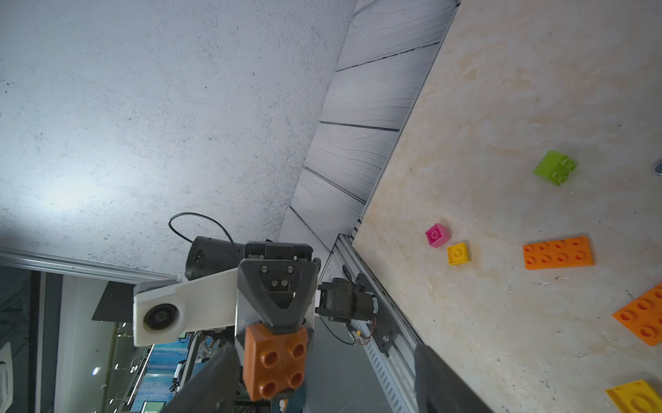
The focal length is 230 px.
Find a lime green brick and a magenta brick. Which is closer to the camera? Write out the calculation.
Lime green brick: pixel (554, 167), depth: about 29.7 cm
Magenta brick: pixel (438, 234), depth: about 44.5 cm
Comparison: 29.7 < 44.5
Closer to the camera: lime green brick
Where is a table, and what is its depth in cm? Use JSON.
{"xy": [501, 106], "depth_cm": 41.3}
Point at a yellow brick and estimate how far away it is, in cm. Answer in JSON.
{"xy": [458, 254], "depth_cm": 40.8}
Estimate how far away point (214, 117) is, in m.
0.583
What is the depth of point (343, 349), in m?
0.600
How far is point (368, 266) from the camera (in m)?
0.642
